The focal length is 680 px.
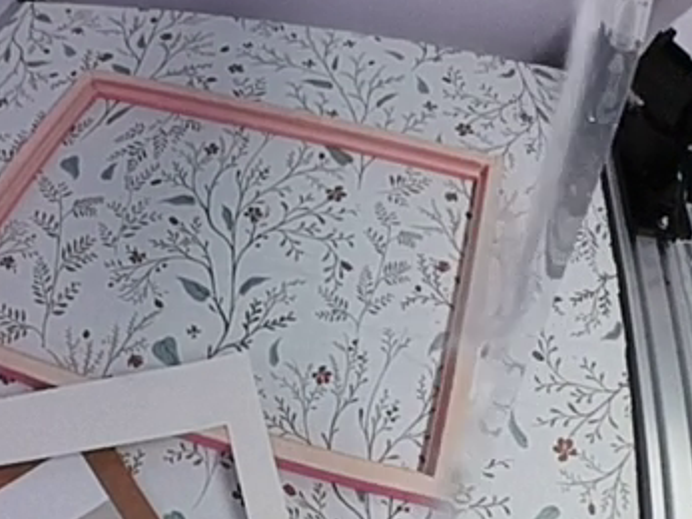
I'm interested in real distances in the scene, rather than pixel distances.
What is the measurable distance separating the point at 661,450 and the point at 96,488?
40.6 cm

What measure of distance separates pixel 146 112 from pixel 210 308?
0.244 metres

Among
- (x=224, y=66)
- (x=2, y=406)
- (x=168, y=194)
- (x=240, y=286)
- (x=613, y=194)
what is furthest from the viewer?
(x=224, y=66)

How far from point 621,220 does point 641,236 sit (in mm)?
25

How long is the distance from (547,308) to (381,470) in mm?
198

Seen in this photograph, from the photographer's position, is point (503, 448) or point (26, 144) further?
point (26, 144)

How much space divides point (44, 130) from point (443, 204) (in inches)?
15.41

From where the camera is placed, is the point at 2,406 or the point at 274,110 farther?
the point at 274,110

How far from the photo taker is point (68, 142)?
61.2 cm

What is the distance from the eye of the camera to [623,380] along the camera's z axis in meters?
0.502

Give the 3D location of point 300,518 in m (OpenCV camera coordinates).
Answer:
(-0.031, 0.168, 0.420)

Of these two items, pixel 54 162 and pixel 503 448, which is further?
pixel 54 162

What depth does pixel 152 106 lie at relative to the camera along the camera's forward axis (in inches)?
25.67

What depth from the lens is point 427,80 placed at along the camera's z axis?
28.10 inches

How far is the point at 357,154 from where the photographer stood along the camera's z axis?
631 mm

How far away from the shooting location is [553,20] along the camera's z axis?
762 mm

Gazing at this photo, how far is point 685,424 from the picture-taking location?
1.568 feet

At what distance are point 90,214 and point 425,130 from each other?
329 millimetres

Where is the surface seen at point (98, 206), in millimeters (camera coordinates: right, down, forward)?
(-216, -46, 566)

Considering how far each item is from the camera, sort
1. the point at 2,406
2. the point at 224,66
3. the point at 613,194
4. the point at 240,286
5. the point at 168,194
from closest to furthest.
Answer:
the point at 2,406 → the point at 240,286 → the point at 168,194 → the point at 613,194 → the point at 224,66

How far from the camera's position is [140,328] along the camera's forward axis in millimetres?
497

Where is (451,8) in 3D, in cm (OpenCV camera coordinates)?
(12.6, -30.1, 77.4)

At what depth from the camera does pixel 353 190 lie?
603mm
